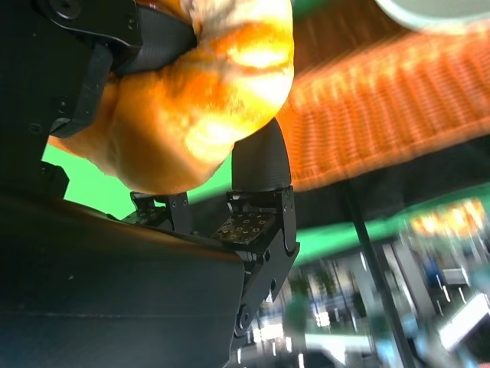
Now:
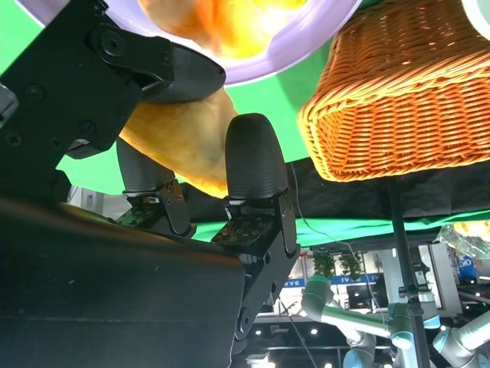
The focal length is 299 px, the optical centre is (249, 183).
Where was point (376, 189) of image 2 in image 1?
[334, 196]
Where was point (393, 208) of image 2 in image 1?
[351, 208]
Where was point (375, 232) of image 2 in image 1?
[340, 237]
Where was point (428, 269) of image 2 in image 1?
[396, 267]
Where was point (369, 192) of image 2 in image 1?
[328, 198]
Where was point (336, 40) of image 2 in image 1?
hidden
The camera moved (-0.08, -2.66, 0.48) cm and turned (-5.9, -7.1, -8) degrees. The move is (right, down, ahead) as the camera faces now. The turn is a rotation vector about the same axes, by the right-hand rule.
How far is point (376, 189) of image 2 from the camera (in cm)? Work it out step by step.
Match in image 1: (334, 196)
Lens distortion: small
Corrected for the turn = (334, 196) rotated by (5.9, 7.1, 8) degrees = (375, 180)
Shift in y = 180 − 189 = -9 px, too small to triangulate
Depth ≈ 78.0 cm
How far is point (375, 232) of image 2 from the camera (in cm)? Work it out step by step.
Match in image 1: (340, 237)
Lens distortion: small
Corrected for the turn = (340, 237) rotated by (5.9, 7.1, 8) degrees = (374, 223)
Shift in y = 223 − 232 = -9 px, too small to triangulate
Depth ≈ 89.1 cm
